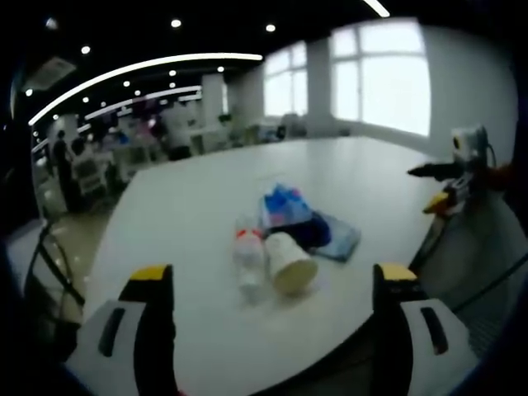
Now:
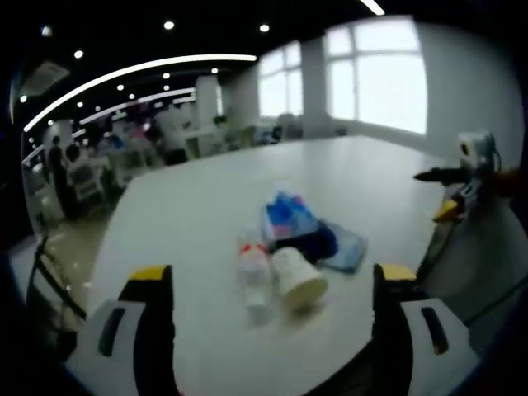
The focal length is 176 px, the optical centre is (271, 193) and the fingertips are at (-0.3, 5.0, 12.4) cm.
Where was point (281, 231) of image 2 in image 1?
[276, 219]
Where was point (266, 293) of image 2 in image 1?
[260, 275]
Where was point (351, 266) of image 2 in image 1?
[343, 254]
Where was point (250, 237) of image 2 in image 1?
[247, 224]
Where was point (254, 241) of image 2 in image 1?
[250, 227]
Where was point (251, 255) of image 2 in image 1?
[246, 239]
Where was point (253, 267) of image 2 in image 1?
[248, 251]
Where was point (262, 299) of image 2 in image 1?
[255, 279]
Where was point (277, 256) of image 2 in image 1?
[270, 241]
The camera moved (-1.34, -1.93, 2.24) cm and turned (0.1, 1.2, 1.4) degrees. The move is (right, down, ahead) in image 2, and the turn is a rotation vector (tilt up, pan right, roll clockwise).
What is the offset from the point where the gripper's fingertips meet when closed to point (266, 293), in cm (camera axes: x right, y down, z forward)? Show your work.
Same point in image 1: (260, 275)
Lens distortion: too large to triangulate
Depth by eye: about 22.9 cm
Right of the camera: about -0.6 cm
Down from the camera: about 14.6 cm
Offset = (right, down, depth) - fingertips = (-0.6, 14.6, 22.9) - (-0.3, 5.0, 12.4) = (-0.3, 9.6, 10.5) cm
Would closing now pinch that exact spot? no
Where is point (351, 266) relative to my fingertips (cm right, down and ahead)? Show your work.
Same point in image 1: (343, 254)
Lens distortion: too large to triangulate
Depth by eye: about 26.8 cm
Right of the camera: about 14.0 cm
Down from the camera: about 12.7 cm
Offset = (right, down, depth) - fingertips = (14.0, 12.7, 26.8) - (-0.3, 5.0, 12.4) = (14.3, 7.7, 14.4) cm
Would closing now pinch that exact spot? no
